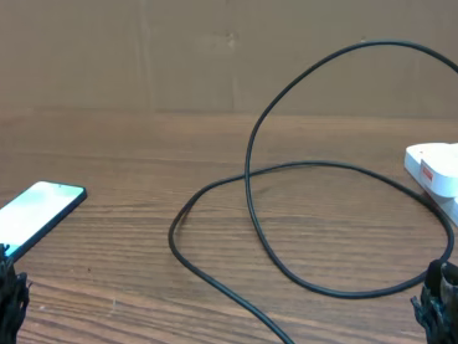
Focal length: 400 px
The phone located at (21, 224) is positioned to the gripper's left.
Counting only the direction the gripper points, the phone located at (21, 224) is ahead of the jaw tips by 26 centimetres.
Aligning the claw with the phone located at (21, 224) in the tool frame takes 22 centimetres left and 19 centimetres down.
